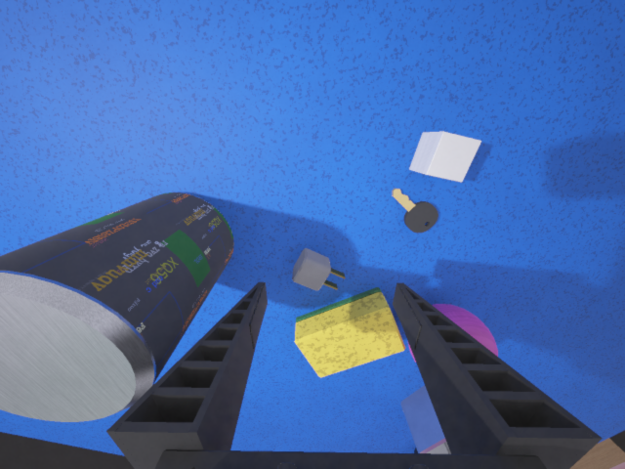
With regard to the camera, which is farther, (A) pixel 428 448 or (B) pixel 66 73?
(A) pixel 428 448

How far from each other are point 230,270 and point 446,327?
6.35 inches

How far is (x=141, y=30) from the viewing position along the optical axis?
12.3 centimetres

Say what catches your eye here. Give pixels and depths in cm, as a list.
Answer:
- block (444,155): 13.2 cm
- charger (313,271): 16.5 cm
- sponge (348,333): 18.5 cm
- can (105,306): 7.0 cm
- key (417,213): 16.9 cm

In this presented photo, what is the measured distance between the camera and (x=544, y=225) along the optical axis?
181mm

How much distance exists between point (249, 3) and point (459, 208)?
194 millimetres

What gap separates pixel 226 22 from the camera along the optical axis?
122mm

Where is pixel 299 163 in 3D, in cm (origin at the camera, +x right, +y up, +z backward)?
(-0.9, 5.1, -15.5)

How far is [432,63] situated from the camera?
133mm

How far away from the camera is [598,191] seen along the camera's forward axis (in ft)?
0.559

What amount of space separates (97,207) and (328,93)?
188mm

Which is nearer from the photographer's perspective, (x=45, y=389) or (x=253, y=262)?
(x=45, y=389)

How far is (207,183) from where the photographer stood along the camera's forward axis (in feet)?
0.519

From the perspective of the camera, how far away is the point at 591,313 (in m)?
0.225

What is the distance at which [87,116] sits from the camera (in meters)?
0.139

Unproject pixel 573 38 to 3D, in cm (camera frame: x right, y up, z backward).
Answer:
(15.8, 11.9, -13.0)

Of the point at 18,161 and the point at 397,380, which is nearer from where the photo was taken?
the point at 18,161

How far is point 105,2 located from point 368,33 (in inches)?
5.75
